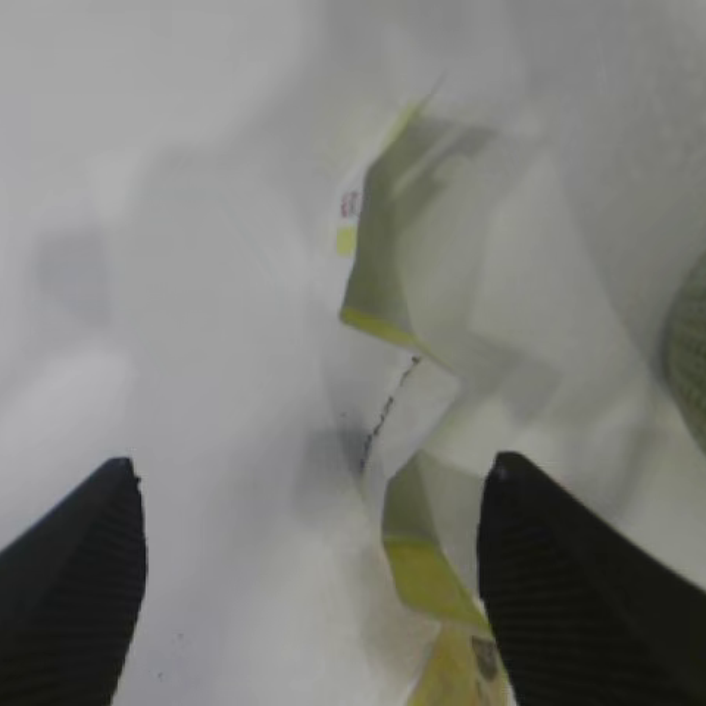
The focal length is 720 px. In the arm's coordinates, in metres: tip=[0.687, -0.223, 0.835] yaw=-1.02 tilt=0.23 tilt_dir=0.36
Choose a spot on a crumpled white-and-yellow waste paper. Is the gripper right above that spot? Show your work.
Crumpled white-and-yellow waste paper: at (422, 366)
Going straight down, the gripper lands at: (297, 404)
Offset right in the picture ~ 0.028 m
Offset up in the picture ~ 0.007 m
Picture right, in the arm's axes = (cos(yaw), sin(yaw)) = (cos(-1.02), sin(-1.02)) = (0.523, -0.852)
Picture up, in the arm's axes = (-sin(yaw), cos(yaw)) = (0.852, 0.523)
Move = offset right * picture right + offset up * picture up = 0.028 * (0.523, -0.852) + 0.007 * (0.852, 0.523) = (0.021, -0.020) m
Target = tip + move = (0.687, -0.223) + (0.021, -0.020) = (0.708, -0.243) m
Length of the move = sqrt(0.021**2 + (-0.020)**2) = 0.029 m
Lined up (within 0.02 m)? 0.029 >= 0.02, so no
